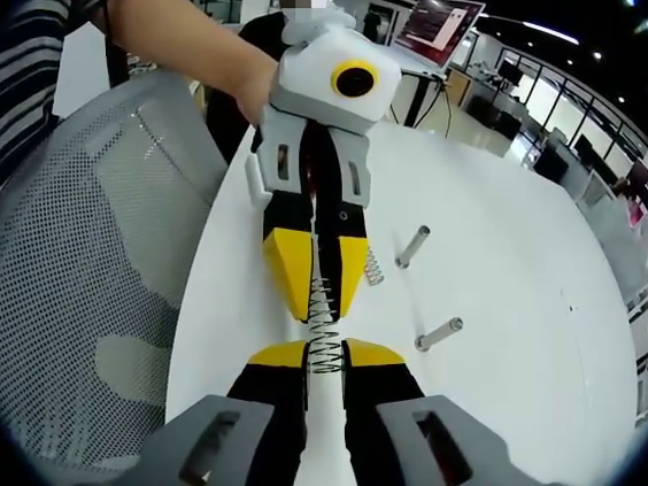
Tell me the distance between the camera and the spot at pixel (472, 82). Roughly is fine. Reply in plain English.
I'd estimate 327 centimeters.
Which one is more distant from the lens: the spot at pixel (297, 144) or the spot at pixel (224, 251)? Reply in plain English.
The spot at pixel (224, 251).
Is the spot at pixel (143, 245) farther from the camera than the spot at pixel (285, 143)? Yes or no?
Yes
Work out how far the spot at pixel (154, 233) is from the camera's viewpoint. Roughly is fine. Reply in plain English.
It's about 20 centimeters away.
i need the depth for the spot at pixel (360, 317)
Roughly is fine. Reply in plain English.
Close to 22 centimeters.
